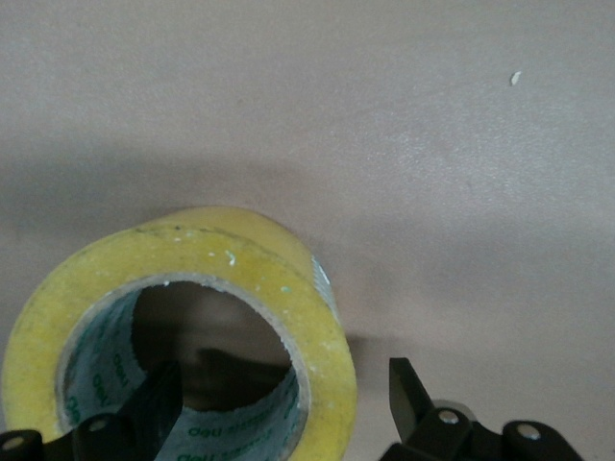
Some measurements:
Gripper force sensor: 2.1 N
[request] How much distance separates the camera from the tape near (241, 260)? Use mm.
[reply] 104 millimeters
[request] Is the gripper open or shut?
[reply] The gripper is open, with its two fingers spread apart.
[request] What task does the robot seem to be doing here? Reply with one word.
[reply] Grasping
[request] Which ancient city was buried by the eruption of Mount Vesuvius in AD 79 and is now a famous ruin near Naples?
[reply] Pompeii
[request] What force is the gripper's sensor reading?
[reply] The gripper's force sensor reads 2.1 N.
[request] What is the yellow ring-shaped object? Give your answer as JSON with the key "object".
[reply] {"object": "roll of tape"}
